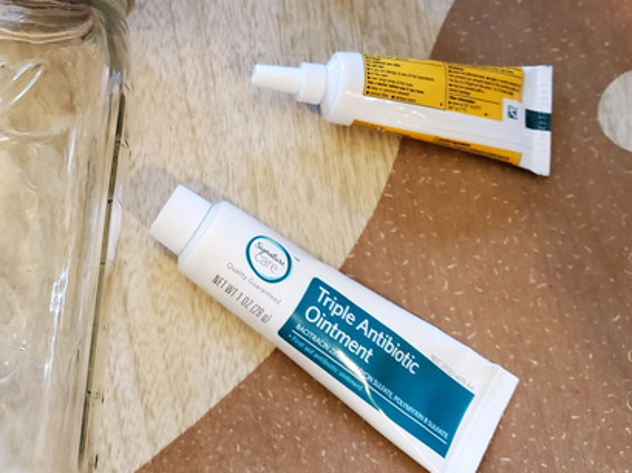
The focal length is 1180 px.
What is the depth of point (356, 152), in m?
0.377
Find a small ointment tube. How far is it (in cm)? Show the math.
Pixel: (345, 337)
Edge pixels: (163, 207), (487, 439)
Apparent span = sqrt((487 - 163)^2 + (439 - 207)^2) = 398 px
Real span ≈ 12.1 cm
Distance from the camera = focal length * real span / apparent span = 1180 * 12.1 / 398 = 35.9 cm
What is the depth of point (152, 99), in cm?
37.5
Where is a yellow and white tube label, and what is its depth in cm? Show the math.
Pixel: (444, 85)
Edge pixels: (365, 74), (521, 95)
Apparent span = sqrt((521 - 365)^2 + (95 - 74)^2) = 157 px
Real span ≈ 4.8 cm
Distance from the camera = focal length * real span / apparent span = 1180 * 4.8 / 157 = 36.1 cm
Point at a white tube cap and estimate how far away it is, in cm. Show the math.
Pixel: (292, 81)
Edge pixels: (252, 74), (323, 85)
Apparent span = sqrt((323 - 252)^2 + (85 - 74)^2) = 72 px
Real span ≈ 2.2 cm
Distance from the camera = focal length * real span / apparent span = 1180 * 2.2 / 72 = 36.1 cm
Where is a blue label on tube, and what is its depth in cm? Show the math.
Pixel: (377, 365)
Edge pixels: (299, 305), (458, 427)
Apparent span = sqrt((458 - 299)^2 + (427 - 305)^2) = 200 px
Real span ≈ 6.1 cm
Distance from the camera = focal length * real span / apparent span = 1180 * 6.1 / 200 = 36.0 cm
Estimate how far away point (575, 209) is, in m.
0.377
